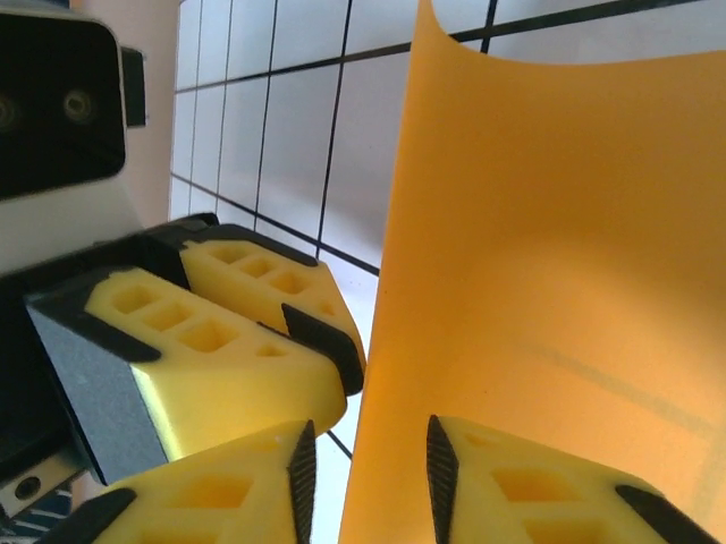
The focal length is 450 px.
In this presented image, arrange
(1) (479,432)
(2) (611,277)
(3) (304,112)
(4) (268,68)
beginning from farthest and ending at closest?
(4) (268,68) > (3) (304,112) > (2) (611,277) > (1) (479,432)

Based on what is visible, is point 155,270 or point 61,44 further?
point 155,270

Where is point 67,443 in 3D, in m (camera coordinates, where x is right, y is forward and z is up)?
(-0.086, 0.130, -0.049)

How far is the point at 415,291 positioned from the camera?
0.188 m

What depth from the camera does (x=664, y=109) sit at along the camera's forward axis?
0.112 metres

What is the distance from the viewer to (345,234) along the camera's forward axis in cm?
23.6

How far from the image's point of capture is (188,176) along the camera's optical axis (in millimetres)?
503

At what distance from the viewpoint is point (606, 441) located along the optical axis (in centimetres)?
12.5

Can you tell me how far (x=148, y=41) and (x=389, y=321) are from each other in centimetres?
56.5

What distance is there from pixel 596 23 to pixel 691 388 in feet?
0.334

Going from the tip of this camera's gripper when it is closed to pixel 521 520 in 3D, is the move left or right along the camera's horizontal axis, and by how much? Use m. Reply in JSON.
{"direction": "right", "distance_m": 0.018}

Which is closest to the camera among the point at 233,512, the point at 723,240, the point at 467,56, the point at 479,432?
the point at 233,512

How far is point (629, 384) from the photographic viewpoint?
12.0 cm

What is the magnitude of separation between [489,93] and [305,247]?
5.85 inches

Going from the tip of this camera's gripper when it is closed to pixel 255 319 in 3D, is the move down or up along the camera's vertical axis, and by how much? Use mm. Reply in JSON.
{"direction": "up", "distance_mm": 23}

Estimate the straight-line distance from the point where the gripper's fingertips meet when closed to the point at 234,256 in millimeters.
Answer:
69

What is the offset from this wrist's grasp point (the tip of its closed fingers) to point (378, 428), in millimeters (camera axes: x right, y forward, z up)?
(5, 116, -37)

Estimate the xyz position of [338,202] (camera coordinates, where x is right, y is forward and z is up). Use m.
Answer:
(-0.013, 0.241, 0.040)

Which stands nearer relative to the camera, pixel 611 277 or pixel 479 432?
pixel 479 432

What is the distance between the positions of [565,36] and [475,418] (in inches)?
5.12

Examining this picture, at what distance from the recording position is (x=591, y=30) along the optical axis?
0.417 ft

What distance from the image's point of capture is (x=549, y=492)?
0.221ft

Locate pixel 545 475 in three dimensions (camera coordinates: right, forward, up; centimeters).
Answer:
(2.8, 6.9, -3.1)

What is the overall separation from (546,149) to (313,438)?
110mm

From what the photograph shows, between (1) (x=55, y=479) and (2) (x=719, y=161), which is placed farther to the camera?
(1) (x=55, y=479)

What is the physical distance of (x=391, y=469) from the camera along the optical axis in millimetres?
203

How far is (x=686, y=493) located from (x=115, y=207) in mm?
174
